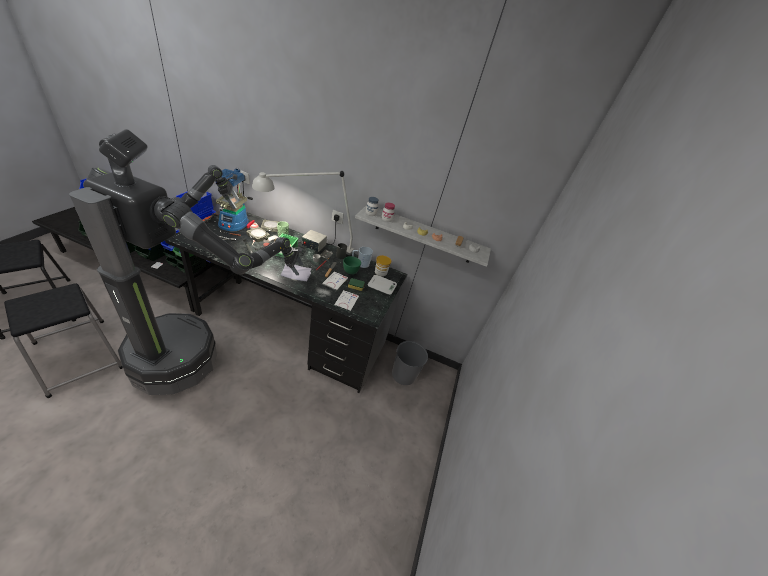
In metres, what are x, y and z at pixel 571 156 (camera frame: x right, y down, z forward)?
(0.935, -0.656, 1.620)

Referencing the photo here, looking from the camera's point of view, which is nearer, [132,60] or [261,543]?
[261,543]

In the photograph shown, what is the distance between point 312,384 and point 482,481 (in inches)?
57.06

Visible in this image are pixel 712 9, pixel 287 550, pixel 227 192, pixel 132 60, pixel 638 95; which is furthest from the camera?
pixel 132 60

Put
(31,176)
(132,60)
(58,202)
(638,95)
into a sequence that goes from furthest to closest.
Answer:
(58,202) → (31,176) → (132,60) → (638,95)

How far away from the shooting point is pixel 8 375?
1998 mm

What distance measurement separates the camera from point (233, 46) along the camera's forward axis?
1.894 m

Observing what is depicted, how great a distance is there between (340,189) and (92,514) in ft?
7.158

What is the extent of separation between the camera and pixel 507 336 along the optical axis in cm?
165.7

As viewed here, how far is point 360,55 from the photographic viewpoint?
169.5cm

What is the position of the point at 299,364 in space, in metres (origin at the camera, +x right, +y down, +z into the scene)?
(-0.641, 0.580, 2.465)

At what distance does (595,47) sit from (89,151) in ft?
12.266

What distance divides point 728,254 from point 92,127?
3828mm

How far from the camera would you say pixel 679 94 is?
0.901 meters

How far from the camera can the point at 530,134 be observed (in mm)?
1629

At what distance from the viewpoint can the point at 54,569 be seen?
143.1cm

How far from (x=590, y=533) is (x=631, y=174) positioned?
3.190ft

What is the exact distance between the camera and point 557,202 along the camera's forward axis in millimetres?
1723

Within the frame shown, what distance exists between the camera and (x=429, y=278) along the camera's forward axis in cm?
232.2

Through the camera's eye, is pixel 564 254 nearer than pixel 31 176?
Yes

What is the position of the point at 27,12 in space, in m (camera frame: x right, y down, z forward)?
(-2.470, -1.909, 2.251)

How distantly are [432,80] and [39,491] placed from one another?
284.8 cm

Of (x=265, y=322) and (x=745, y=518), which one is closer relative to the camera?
(x=745, y=518)
